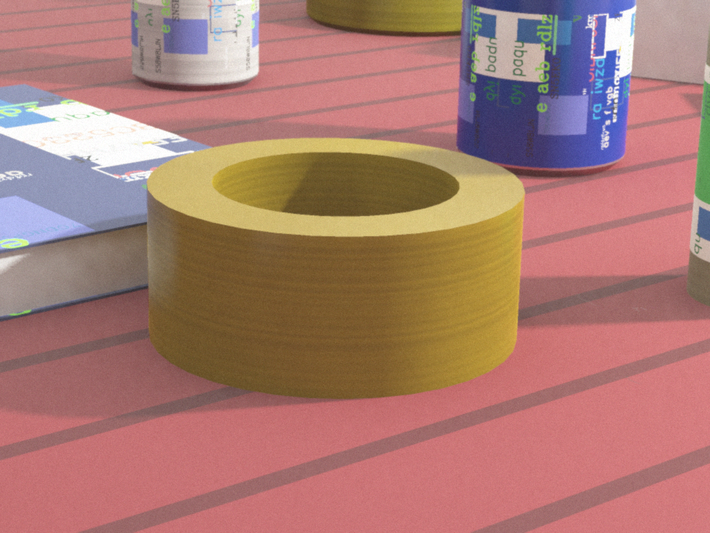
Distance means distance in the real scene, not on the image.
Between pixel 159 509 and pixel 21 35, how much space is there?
0.648 metres

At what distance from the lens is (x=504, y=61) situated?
0.712 metres

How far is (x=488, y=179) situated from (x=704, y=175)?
0.262 ft

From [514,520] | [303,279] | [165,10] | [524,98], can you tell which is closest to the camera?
[514,520]

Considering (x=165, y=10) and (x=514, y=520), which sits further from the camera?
(x=165, y=10)

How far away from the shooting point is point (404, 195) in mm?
557

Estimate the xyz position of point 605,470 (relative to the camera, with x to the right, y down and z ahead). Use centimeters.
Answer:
(6.5, 5.3, 44.2)

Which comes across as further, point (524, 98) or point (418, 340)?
point (524, 98)

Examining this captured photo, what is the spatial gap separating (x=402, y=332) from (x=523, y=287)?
11.1cm

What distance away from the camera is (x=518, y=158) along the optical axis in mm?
721

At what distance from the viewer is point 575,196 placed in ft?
2.286

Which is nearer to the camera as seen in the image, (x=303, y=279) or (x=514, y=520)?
(x=514, y=520)

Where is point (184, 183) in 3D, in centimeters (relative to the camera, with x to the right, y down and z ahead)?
(-5.2, -2.5, 51.8)

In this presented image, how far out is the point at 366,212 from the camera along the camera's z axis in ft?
1.854

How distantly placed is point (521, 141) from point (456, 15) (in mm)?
333

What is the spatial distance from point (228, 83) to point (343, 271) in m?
0.417

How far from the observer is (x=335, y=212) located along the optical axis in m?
0.567

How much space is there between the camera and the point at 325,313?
1.563 feet

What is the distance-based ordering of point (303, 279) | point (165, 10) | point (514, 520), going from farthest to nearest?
point (165, 10) > point (303, 279) > point (514, 520)

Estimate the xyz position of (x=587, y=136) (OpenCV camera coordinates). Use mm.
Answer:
(98, -55, 719)

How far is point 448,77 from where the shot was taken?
0.923 metres

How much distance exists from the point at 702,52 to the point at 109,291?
45.4 cm

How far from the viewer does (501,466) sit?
0.443m
